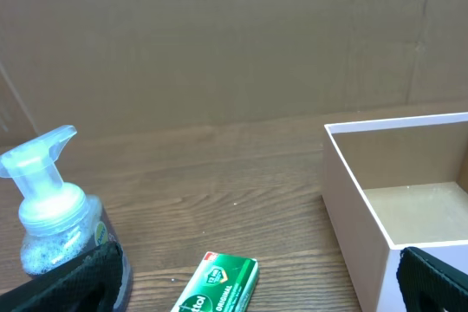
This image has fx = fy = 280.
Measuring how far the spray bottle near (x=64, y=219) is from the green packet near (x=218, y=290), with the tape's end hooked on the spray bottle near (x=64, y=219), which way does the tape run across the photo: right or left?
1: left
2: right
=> 2
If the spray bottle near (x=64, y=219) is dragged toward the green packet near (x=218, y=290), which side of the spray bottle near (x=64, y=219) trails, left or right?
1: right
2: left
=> 2
